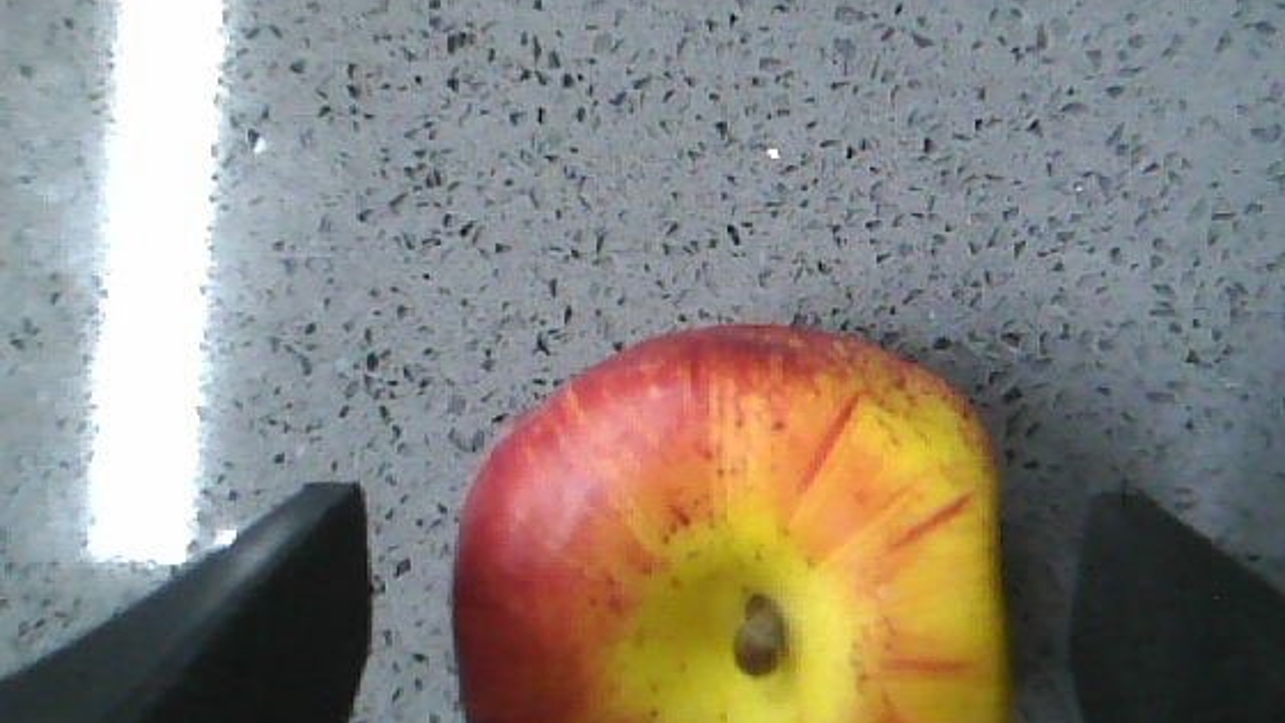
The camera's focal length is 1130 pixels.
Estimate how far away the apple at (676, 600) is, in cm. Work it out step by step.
Physical size ≈ 5.6 cm
Opposite edges: (455, 600), (1001, 600)
Apparent size = 1001 - 455 = 546 px
Distance = focal length · physical size / apparent size = 1130 · 5.6 / 546 = 11.6 cm
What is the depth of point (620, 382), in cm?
12.0
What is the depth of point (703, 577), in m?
0.113
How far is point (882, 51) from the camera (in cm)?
17.4
